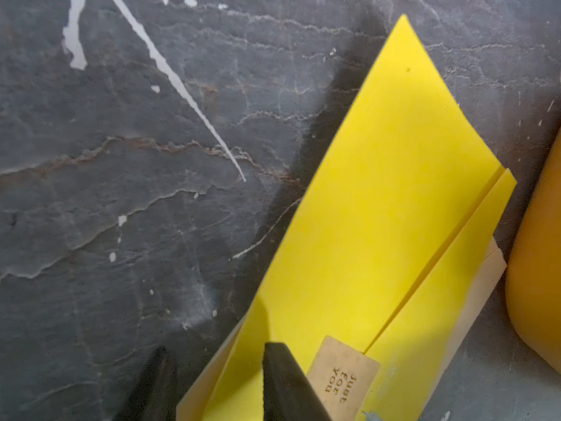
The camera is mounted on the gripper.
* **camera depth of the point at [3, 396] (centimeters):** 7.1
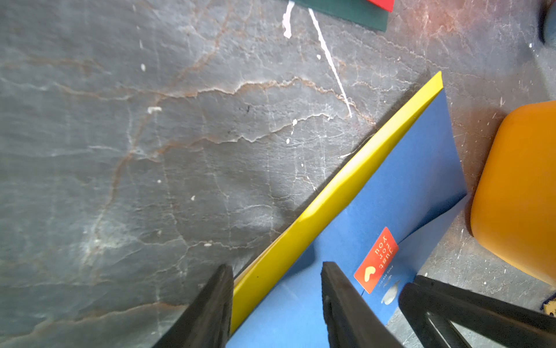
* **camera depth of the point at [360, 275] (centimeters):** 13.5
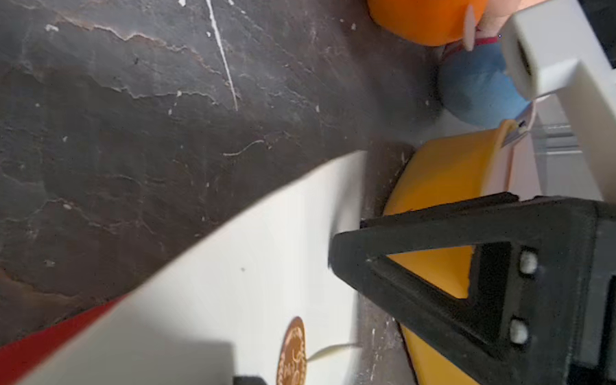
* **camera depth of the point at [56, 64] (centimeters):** 14.2
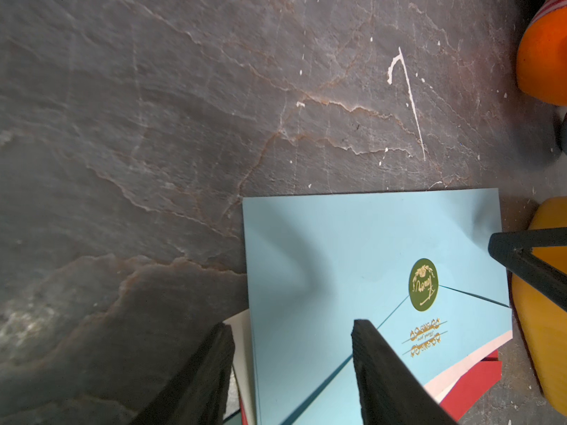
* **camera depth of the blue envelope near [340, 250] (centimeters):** 12.4
